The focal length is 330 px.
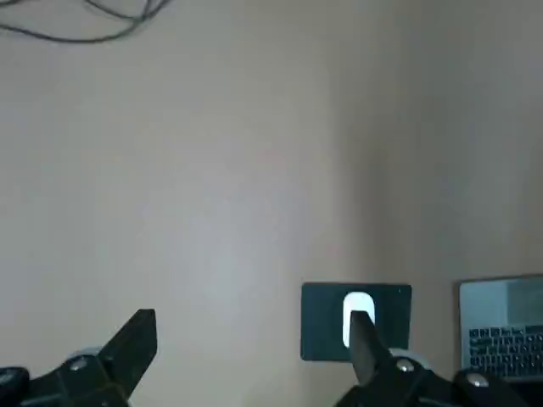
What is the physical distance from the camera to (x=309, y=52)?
0.575 m

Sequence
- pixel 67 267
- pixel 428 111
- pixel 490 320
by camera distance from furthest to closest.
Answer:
pixel 67 267 > pixel 490 320 > pixel 428 111

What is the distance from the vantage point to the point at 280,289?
2.084ft

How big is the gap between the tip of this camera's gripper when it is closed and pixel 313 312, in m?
0.512

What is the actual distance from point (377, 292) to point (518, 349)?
0.945ft

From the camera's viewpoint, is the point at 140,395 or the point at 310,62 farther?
the point at 140,395

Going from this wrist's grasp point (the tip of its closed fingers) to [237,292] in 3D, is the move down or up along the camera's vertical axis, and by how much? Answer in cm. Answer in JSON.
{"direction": "down", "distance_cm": 11.5}

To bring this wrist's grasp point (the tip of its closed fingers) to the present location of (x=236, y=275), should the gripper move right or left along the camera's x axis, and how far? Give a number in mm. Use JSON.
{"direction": "left", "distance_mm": 63}

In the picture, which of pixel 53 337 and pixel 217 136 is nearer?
pixel 217 136

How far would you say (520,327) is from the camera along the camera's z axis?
0.613 m

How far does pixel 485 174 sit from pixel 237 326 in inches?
21.37

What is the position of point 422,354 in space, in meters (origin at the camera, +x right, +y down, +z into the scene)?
(0.291, 0.285, 0.634)

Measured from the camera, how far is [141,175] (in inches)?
24.50

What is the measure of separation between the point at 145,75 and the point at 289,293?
19.18 inches

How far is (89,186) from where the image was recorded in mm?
631

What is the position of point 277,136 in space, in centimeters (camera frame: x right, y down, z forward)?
(0.9, -13.1, 59.7)

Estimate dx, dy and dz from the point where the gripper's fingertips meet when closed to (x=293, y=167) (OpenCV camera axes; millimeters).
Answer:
(45, -125, 447)

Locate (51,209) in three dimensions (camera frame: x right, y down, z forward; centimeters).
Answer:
(-43.6, 0.2, 64.1)

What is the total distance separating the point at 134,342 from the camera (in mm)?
118

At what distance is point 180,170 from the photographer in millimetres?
616

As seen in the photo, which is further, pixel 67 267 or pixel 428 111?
pixel 67 267

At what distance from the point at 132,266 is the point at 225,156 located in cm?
28.6

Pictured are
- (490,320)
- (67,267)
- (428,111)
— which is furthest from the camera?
(67,267)

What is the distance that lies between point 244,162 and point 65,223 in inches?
14.81

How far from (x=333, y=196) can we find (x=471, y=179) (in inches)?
9.72

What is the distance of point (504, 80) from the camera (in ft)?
1.842

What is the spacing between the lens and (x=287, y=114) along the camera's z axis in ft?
1.940
